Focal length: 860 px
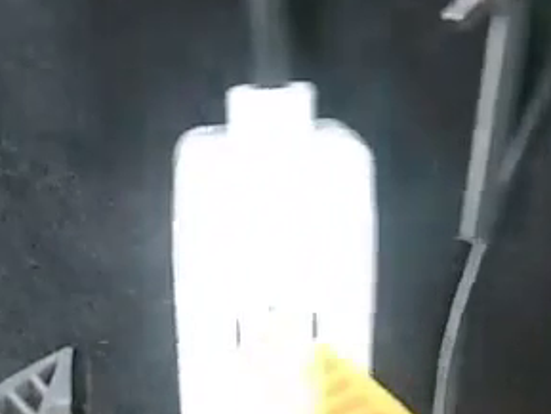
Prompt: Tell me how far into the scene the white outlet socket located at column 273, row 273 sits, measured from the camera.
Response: About 13.7 centimetres

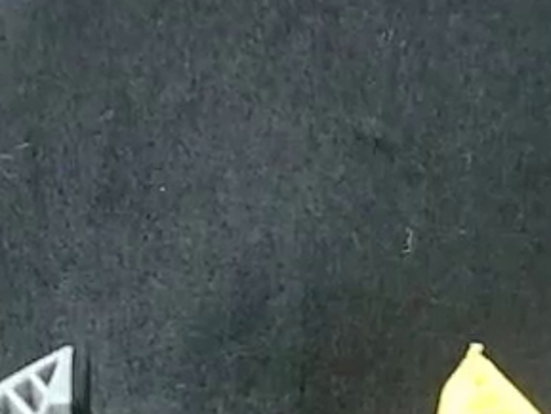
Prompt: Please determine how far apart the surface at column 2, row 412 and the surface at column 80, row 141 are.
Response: About 7.1 centimetres

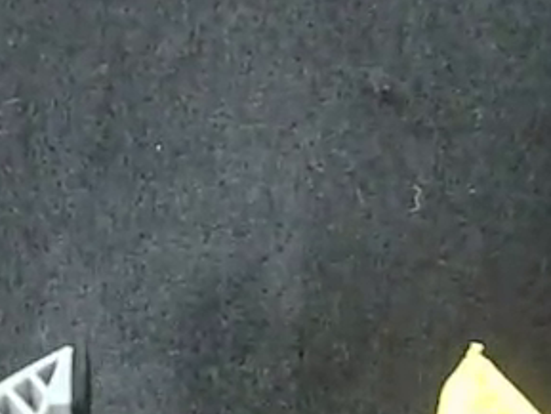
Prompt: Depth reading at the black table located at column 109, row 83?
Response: About 16.0 centimetres

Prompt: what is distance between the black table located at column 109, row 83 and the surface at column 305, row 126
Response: About 3.7 centimetres

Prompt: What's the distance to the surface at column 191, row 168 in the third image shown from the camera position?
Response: About 15.9 centimetres

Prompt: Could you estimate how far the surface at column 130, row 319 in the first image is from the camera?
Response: About 15.7 centimetres

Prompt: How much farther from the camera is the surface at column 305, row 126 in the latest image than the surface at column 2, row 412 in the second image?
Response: 5.3 centimetres

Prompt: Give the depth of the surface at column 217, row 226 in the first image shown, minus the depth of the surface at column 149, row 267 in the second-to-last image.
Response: -2.9 centimetres

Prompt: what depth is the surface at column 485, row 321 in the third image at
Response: About 15.9 centimetres

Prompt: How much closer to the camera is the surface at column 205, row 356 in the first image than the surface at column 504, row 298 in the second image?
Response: 2.6 centimetres

